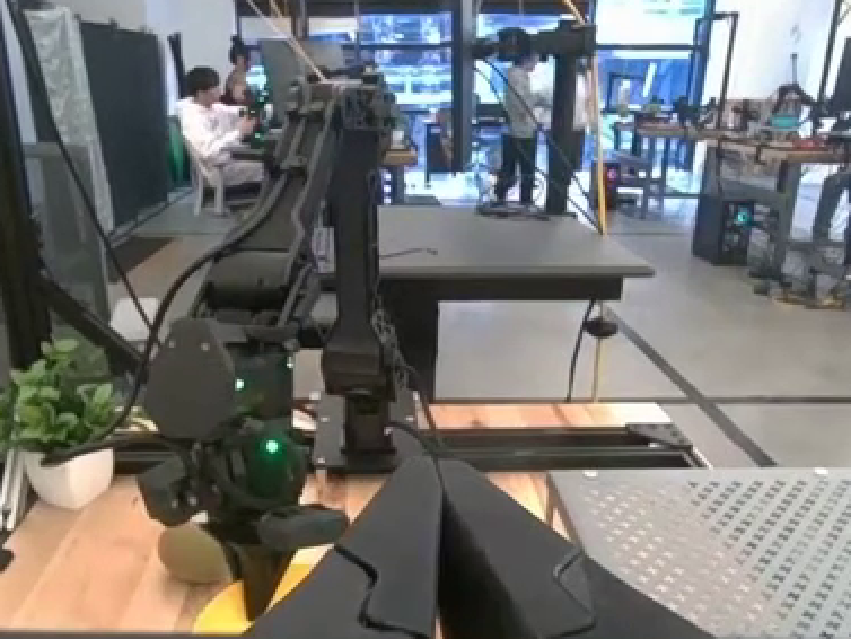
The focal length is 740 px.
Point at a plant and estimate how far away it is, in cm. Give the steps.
Location: (53, 412)
Edge pixels: (10, 381), (66, 446)
Size in the image = √((66 − 10)² + (446 − 381)²) = 86 px
Physical size ≈ 8.5 cm
Depth = focal length × physical size / size in the image = 740 × 8.5 / 86 = 73.1 cm
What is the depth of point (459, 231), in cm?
143.5
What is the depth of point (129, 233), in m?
5.759
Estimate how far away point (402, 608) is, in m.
0.064
